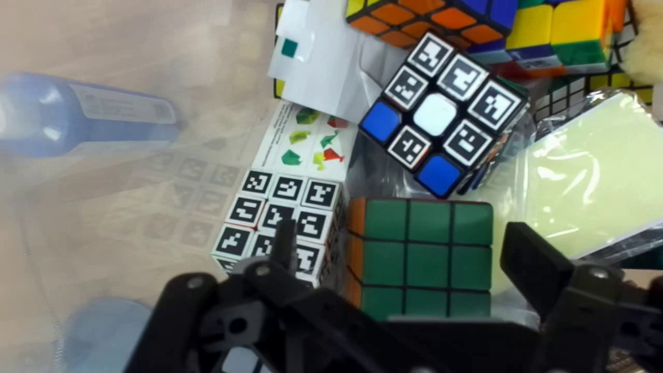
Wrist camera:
Point <332, 48> vs point <411, 350>: how much deeper into the scene is the first? Write numbers in words. -> twelve centimetres
Distance of point <56, 282> from the lens? Write numbers in words. -> forty centimetres
Along the optical axis, what's the offset from point <633, 186> to point <527, 80>? Write numbers in words. -> four centimetres
Could you estimate how far point <522, 80> is from the camera? Write numbers in words. -> twenty-two centimetres
Tell me how far it is between point <463, 339> and point <633, 186>. Write numbers in words. -> fifteen centimetres
Point <463, 339> — depth? Write numbers in words. -> nine centimetres
